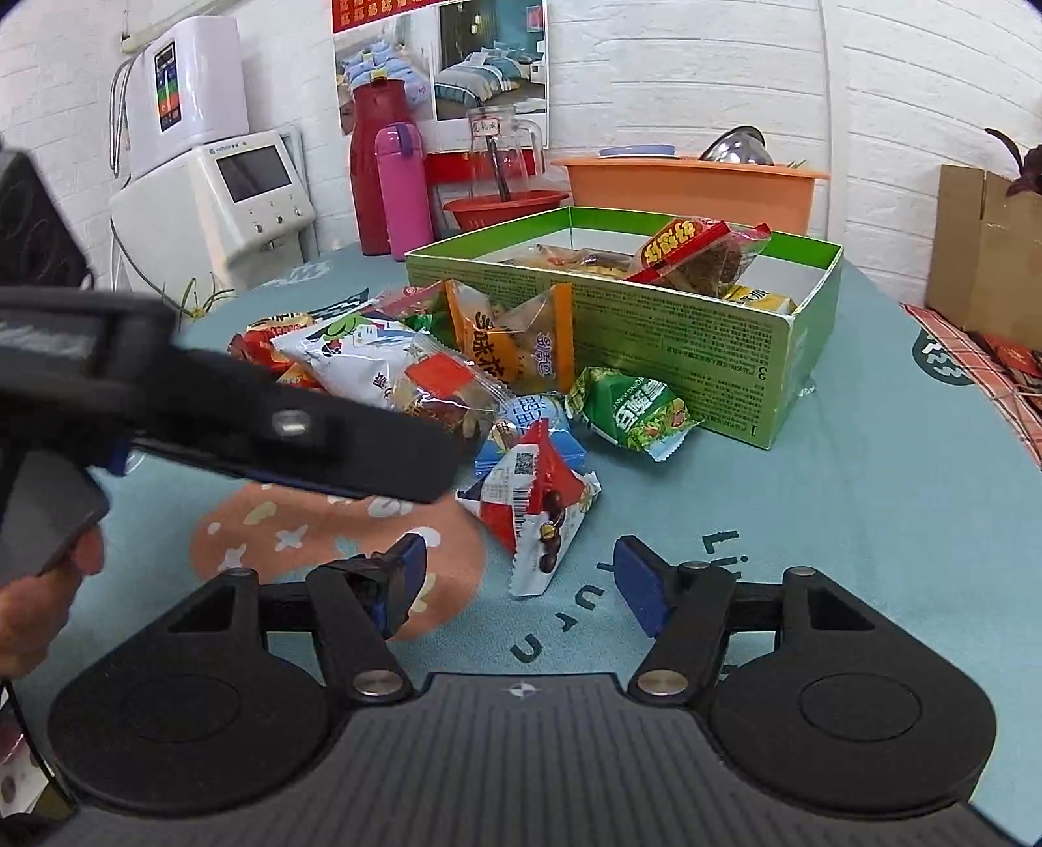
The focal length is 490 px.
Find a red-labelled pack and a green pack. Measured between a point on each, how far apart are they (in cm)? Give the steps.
Red-labelled pack: pixel (697, 255), depth ≈ 23.6 cm
Green pack: pixel (635, 410), depth ≈ 20.5 cm
Offset in the image plane ≈ 9.5 cm
Depth offset = 23.6 − 20.5 = 3.1 cm
Total distance = √(offset in the image plane² + depth offset²) = √(9.5² + 3.1²) = 10.0 cm
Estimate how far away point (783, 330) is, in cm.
18.0
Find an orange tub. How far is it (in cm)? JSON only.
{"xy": [689, 189], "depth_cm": 43.8}
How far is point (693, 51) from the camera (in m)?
0.530
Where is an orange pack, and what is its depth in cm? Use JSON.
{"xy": [514, 339], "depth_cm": 22.9}
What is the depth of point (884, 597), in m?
0.132
